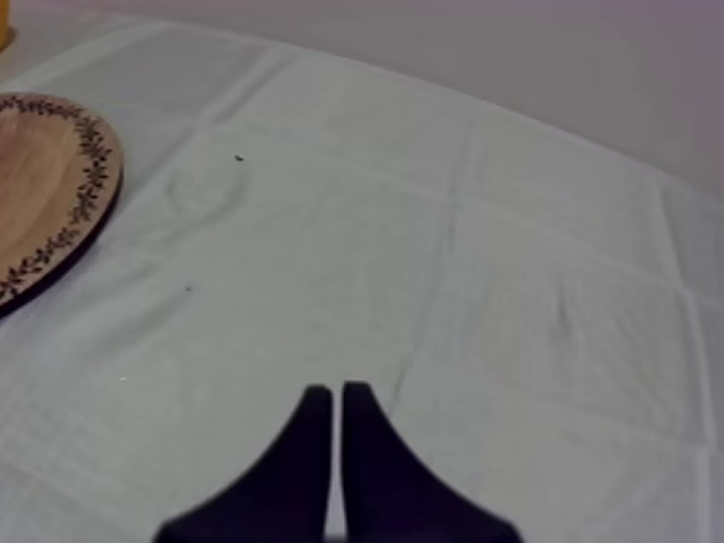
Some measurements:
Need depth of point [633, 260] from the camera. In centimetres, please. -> 45 centimetres
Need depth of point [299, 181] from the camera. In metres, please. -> 0.42 metres
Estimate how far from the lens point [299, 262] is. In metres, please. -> 0.36 metres
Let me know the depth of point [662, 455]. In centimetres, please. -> 31 centimetres
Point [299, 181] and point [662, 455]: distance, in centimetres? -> 33 centimetres
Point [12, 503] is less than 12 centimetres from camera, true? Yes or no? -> no
